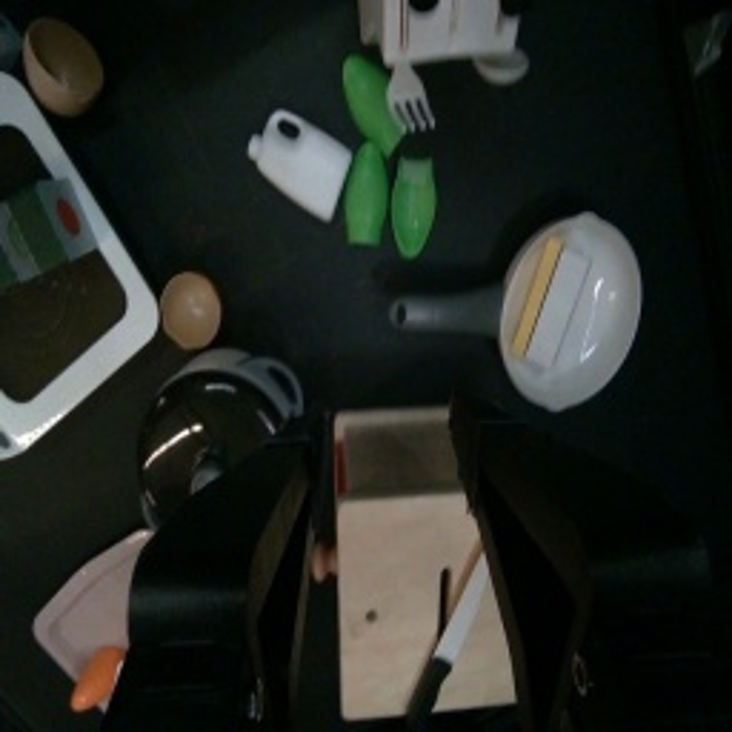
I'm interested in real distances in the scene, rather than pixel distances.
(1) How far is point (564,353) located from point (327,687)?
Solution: Around 13 inches
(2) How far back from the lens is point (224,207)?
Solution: Around 13 inches
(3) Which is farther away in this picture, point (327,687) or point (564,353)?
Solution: Point (327,687)
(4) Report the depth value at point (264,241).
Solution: Around 14 inches
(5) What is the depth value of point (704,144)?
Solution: Around 14 inches
